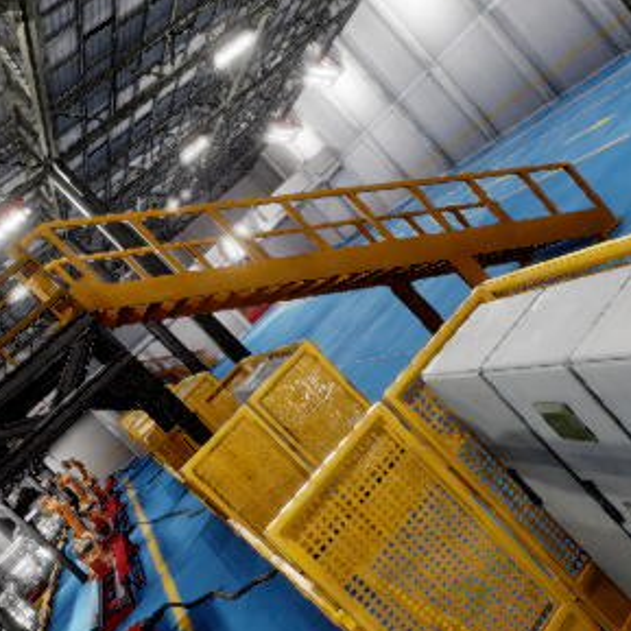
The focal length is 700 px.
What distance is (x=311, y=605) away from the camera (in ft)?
27.0

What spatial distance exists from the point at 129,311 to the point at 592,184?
874cm

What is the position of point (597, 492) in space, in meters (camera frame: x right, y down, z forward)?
(1.41, 0.87, 3.38)

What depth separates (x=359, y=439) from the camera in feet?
13.1

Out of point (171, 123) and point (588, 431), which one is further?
point (171, 123)

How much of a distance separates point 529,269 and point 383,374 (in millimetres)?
9905

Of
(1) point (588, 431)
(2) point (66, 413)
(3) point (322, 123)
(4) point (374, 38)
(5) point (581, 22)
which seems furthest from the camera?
(3) point (322, 123)

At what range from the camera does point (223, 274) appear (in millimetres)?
8424

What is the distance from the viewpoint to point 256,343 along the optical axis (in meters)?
37.3

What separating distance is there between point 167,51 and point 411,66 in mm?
12943

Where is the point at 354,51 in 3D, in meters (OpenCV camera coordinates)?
(1.89, -11.99, 31.10)

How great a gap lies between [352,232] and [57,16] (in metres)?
33.0

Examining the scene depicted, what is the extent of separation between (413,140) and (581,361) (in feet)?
104

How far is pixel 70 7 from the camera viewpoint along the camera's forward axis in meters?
13.7

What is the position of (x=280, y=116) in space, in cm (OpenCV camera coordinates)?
(-186, -1172, 4081)

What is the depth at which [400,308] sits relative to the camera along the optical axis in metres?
17.1

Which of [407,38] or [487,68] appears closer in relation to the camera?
[487,68]

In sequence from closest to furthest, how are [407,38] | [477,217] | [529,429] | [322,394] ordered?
[529,429] < [322,394] < [477,217] < [407,38]

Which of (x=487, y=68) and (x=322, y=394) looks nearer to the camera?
(x=322, y=394)

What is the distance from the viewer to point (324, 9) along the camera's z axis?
1201 inches

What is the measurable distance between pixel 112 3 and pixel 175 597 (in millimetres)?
11798

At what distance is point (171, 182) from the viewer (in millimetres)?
36977

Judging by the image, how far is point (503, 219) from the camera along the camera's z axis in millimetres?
9638
